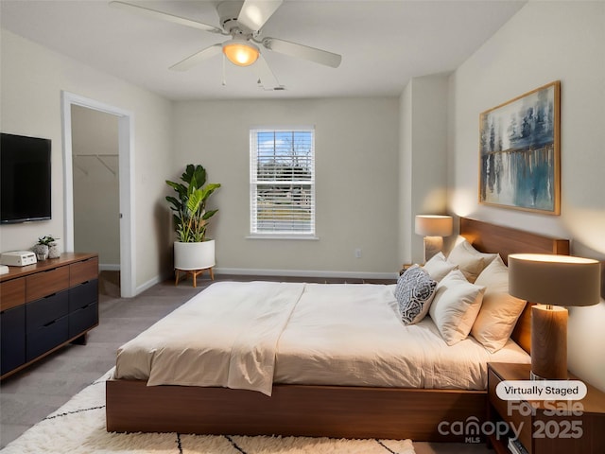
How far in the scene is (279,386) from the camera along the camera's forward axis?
2.16 m

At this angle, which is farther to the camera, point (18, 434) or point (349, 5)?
point (349, 5)

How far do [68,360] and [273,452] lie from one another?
79.7 inches

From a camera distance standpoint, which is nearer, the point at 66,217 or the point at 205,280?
the point at 66,217

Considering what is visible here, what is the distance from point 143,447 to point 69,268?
1817mm

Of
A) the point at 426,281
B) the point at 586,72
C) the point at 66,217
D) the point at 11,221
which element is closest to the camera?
the point at 586,72

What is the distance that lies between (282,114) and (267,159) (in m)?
0.68

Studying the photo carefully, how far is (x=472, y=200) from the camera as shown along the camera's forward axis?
3832mm

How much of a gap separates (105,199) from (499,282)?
19.5 feet

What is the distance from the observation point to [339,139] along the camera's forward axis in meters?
5.85

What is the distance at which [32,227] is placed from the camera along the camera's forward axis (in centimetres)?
342

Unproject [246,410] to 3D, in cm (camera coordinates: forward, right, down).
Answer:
(218, -30, 98)

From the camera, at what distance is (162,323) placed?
101 inches

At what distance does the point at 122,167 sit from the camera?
4.94 metres

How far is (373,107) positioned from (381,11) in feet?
9.38

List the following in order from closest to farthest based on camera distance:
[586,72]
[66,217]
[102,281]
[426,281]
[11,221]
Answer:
[586,72]
[426,281]
[11,221]
[66,217]
[102,281]

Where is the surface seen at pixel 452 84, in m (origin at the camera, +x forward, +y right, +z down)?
(4.41, 1.62, -1.54)

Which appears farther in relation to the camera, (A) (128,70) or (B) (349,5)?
(A) (128,70)

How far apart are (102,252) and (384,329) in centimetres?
553

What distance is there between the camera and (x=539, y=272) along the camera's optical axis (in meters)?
1.75

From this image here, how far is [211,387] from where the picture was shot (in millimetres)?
2180

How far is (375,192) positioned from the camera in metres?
5.84

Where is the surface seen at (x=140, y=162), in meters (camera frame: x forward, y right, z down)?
(5.16, -2.05, -0.82)
